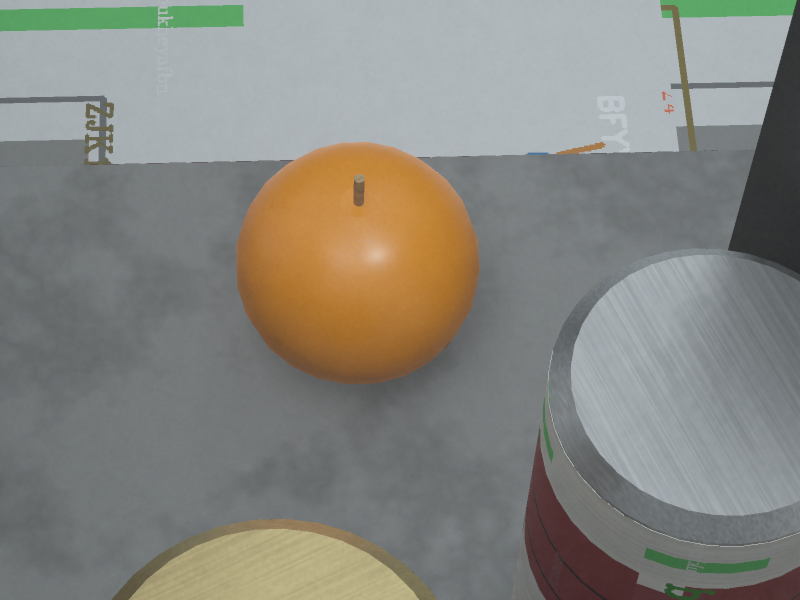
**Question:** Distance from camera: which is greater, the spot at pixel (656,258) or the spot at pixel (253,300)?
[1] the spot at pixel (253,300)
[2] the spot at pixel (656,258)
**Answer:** 1

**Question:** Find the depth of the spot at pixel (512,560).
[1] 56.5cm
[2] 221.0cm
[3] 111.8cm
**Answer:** 1

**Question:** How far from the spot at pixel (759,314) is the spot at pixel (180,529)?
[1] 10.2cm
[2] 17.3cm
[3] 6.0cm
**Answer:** 2

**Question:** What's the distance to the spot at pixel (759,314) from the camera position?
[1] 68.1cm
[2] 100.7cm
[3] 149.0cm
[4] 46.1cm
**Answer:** 4

